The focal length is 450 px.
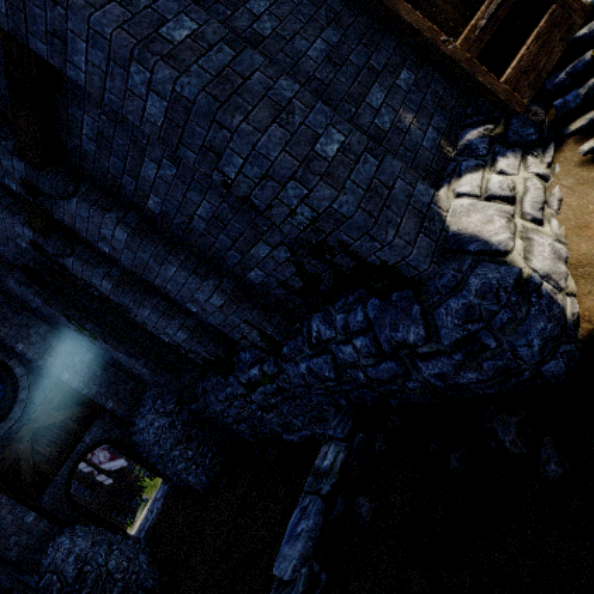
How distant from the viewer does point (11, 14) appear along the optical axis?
10.7ft

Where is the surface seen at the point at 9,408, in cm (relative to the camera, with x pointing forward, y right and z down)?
(1241, -777, 292)

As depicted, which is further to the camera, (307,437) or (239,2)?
(307,437)

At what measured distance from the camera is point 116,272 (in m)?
7.37

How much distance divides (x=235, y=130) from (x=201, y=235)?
2.25 meters

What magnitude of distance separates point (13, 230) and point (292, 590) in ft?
21.7

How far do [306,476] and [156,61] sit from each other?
630 centimetres

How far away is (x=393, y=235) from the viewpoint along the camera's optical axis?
3571 millimetres

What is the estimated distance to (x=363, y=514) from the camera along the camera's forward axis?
461cm

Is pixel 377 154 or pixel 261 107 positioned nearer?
pixel 261 107

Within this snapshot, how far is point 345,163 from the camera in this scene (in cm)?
358

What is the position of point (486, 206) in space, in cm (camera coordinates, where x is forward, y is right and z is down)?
(394, 166, -82)

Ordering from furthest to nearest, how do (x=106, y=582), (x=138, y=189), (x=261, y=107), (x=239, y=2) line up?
(x=106, y=582) → (x=138, y=189) → (x=239, y=2) → (x=261, y=107)

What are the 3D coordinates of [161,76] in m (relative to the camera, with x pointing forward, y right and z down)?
(3.13, -1.01, -1.65)

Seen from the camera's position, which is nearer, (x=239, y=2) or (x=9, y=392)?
(x=239, y=2)

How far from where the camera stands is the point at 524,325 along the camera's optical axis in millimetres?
3419

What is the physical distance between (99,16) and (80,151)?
2318mm

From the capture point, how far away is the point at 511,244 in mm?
3689

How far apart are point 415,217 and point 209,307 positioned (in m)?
3.43

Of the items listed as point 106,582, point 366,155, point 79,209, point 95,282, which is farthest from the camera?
point 106,582

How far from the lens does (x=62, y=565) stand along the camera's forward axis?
9.78 meters

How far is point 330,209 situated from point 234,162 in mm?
875

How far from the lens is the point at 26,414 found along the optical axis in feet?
41.1
